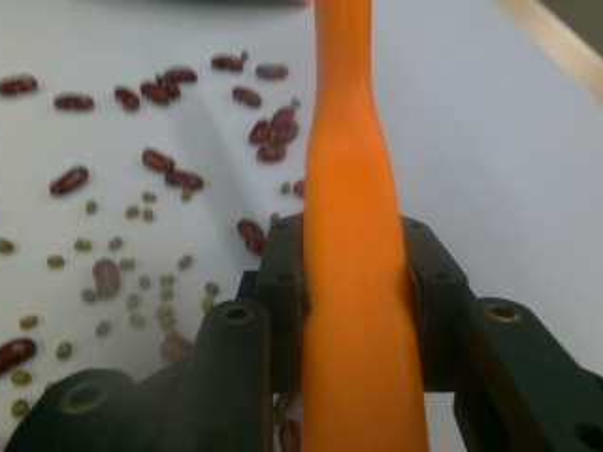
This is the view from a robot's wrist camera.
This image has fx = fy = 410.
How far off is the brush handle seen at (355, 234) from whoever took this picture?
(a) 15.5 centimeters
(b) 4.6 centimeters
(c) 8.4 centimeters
(c) 8.4 centimeters
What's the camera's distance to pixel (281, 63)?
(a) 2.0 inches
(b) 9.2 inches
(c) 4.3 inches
(b) 9.2 inches
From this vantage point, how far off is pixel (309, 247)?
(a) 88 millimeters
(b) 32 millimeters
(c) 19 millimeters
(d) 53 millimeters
(a) 88 millimeters
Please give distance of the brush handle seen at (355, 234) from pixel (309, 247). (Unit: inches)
0.4 inches
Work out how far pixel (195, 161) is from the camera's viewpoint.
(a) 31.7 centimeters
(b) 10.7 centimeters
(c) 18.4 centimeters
(c) 18.4 centimeters
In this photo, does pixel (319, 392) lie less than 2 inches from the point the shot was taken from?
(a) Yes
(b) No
(b) No
